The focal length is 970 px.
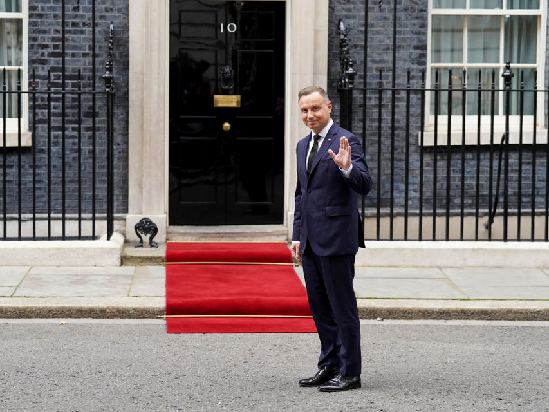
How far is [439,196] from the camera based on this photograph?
415 inches

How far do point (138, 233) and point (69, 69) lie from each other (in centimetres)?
185

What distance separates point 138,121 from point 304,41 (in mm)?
1876

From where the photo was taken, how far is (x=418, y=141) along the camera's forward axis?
34.1 ft

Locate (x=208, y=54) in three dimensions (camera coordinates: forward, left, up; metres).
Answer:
(10.23, 0.69, 1.59)

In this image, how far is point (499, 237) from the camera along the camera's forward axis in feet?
34.2

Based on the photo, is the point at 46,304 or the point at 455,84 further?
the point at 455,84

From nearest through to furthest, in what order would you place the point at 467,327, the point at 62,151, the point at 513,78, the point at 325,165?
the point at 325,165, the point at 467,327, the point at 62,151, the point at 513,78

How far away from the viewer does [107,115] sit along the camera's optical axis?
31.1 ft

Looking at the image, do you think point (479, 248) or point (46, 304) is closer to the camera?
point (46, 304)

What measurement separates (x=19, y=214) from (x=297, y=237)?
419 cm

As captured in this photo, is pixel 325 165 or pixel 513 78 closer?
pixel 325 165

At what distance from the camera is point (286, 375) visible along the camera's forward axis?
6.04 m

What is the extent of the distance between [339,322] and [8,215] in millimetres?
5442

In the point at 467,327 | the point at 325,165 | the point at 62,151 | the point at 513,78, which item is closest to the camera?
the point at 325,165

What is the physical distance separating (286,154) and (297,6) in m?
1.53

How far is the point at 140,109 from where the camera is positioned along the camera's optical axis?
32.4 ft

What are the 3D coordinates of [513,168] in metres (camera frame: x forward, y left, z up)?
(10.71, -2.63, 0.41)

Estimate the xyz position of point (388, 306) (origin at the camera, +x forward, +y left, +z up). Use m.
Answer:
(7.81, -0.91, -0.80)

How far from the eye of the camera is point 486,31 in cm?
1075

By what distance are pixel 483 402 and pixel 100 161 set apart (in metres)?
5.76

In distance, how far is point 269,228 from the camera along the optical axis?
10328 millimetres

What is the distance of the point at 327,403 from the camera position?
539 centimetres
